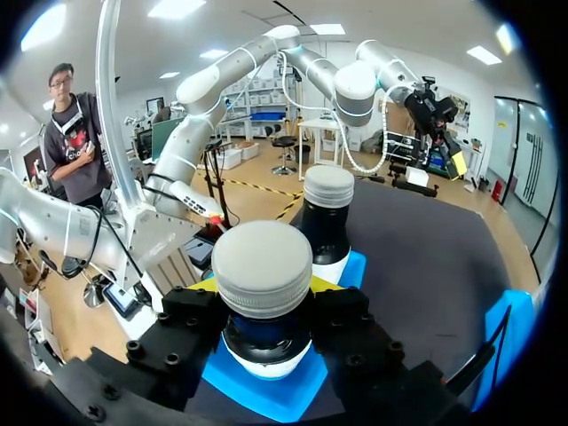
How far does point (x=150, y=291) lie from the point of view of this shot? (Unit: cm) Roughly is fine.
34 cm
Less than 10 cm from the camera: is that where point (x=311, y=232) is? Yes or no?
No
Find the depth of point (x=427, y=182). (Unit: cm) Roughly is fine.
182 cm
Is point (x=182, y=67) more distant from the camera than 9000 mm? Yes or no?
No
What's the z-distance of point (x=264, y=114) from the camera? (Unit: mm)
4010 mm
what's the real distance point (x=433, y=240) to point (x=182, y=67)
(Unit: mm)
6183 mm
